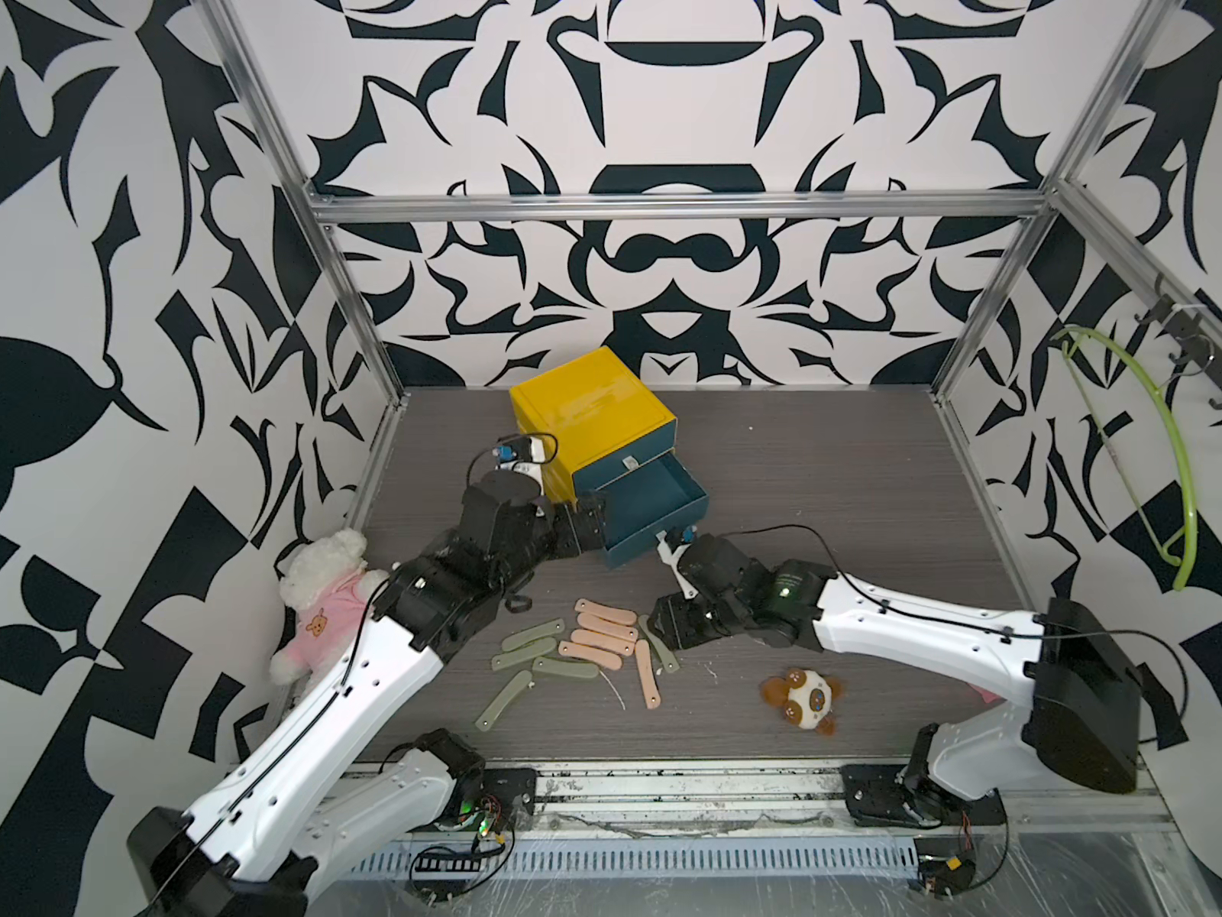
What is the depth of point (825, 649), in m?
0.573
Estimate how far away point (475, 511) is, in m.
0.512
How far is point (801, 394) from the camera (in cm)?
123.5
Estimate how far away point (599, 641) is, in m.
0.885
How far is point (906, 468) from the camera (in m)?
1.129
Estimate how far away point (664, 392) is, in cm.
127.8
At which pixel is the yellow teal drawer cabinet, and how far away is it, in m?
(616, 442), 0.855 m
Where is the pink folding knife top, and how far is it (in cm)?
(602, 609), 91.7 cm
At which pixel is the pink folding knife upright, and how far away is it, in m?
(650, 687), 0.844 m
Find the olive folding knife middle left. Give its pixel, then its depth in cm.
(545, 646), 87.7 cm
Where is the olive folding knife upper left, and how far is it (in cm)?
(517, 638), 88.5 cm
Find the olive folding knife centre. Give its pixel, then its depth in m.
(560, 667), 0.864 m
